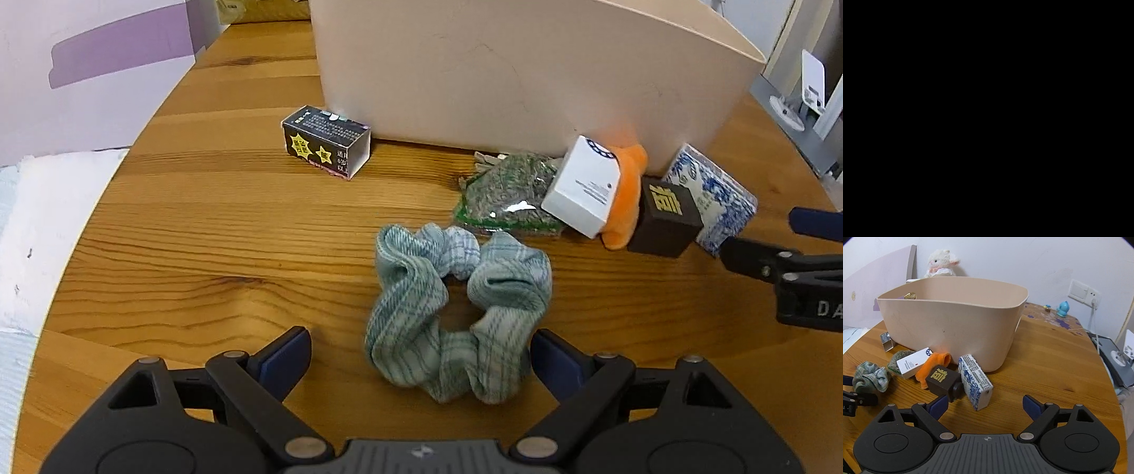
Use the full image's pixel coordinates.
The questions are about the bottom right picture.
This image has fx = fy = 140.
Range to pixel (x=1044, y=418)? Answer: Roughly 73 mm.
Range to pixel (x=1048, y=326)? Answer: Roughly 381 mm.
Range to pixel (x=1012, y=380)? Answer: Roughly 217 mm.
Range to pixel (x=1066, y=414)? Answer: Roughly 80 mm.
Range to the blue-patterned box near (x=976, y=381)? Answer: Roughly 153 mm.
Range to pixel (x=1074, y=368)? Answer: Roughly 255 mm.
